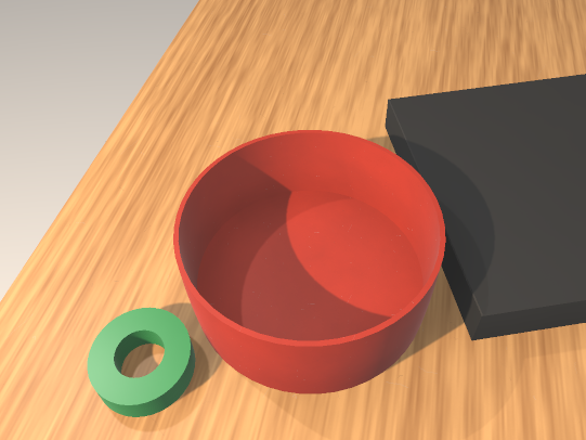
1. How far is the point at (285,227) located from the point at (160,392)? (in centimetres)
15.3
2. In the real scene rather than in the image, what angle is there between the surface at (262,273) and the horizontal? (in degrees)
0
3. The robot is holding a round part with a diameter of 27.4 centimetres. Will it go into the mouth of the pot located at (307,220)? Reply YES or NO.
NO
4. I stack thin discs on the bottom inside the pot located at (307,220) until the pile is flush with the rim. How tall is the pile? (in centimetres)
6.2
